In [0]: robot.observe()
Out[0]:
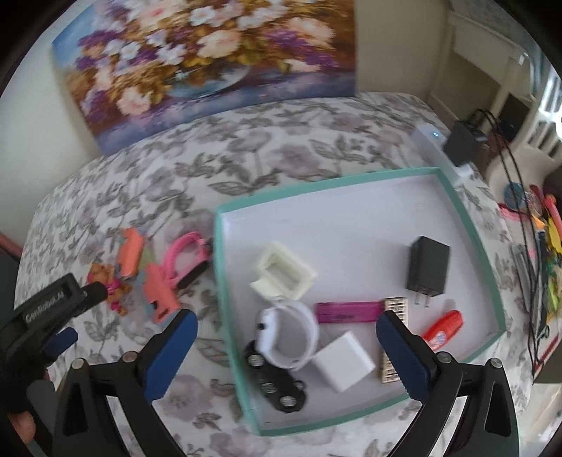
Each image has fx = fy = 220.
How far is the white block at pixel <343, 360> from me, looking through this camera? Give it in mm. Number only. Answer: 155
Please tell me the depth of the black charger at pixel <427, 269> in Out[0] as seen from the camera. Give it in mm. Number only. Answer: 175
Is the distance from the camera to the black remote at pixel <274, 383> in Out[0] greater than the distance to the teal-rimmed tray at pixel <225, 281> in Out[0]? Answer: no
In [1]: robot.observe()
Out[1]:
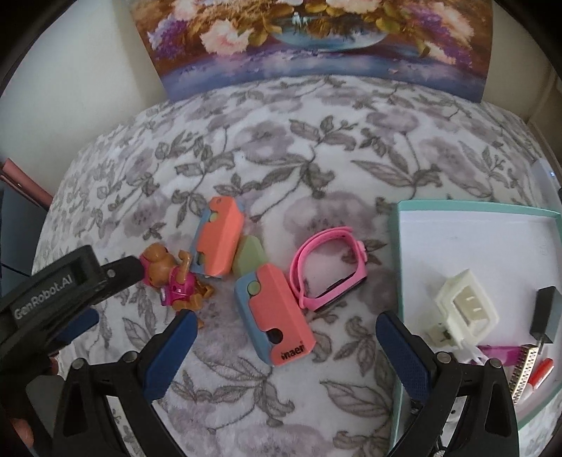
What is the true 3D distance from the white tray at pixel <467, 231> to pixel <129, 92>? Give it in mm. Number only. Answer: 684
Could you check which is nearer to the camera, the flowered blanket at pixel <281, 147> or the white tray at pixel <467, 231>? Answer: white tray
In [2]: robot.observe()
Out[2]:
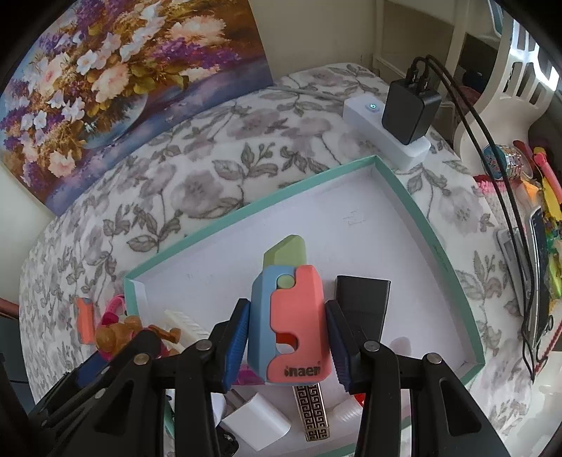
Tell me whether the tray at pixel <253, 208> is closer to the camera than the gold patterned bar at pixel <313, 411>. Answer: no
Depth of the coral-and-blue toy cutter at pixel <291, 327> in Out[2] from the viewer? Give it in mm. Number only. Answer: 105
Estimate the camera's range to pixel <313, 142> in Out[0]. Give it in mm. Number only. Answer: 291
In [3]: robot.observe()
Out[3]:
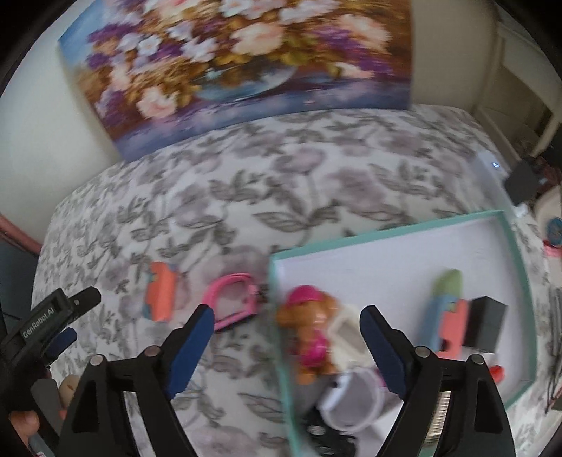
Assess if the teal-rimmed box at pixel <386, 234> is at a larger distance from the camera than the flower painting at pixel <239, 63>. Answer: no
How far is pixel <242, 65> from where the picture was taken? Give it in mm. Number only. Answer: 237
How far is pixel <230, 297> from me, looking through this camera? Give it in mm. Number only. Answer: 215
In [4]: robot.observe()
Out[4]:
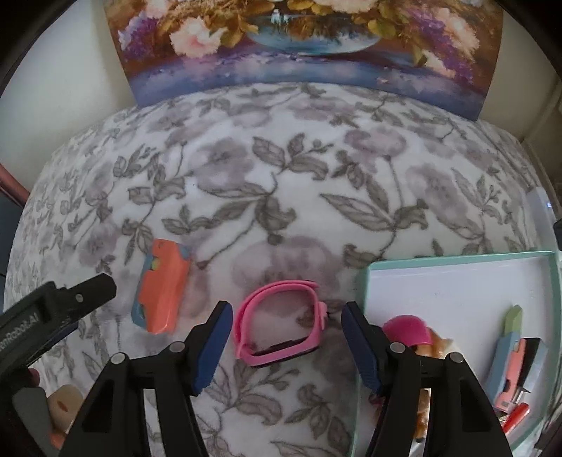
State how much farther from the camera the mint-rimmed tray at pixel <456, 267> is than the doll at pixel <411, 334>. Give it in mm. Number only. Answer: 41
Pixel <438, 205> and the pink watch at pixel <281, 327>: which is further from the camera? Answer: pixel <438, 205>
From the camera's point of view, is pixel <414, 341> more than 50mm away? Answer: yes
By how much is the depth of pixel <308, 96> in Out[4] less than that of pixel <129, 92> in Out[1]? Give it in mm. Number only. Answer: 102
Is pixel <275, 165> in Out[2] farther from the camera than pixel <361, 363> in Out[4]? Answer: yes
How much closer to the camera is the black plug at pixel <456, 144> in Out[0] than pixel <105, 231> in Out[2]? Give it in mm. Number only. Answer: 46
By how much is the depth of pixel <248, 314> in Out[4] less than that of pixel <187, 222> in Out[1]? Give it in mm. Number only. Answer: 71
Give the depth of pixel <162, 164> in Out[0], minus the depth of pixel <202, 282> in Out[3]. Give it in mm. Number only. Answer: 82
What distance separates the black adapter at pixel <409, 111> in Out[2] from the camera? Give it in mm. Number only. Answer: 148
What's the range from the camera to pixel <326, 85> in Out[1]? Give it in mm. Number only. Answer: 246
